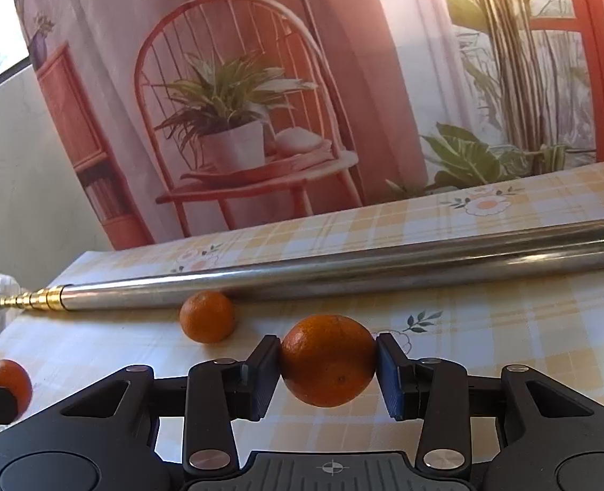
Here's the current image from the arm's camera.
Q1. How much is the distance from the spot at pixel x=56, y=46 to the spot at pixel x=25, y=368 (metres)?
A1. 0.792 metres

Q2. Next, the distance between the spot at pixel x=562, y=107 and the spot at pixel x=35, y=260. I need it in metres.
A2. 1.478 metres

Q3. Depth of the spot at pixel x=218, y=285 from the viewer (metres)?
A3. 0.281 metres

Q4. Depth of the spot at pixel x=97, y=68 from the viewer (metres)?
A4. 0.731 metres

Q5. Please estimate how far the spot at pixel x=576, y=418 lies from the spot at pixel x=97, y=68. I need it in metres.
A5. 0.939 metres

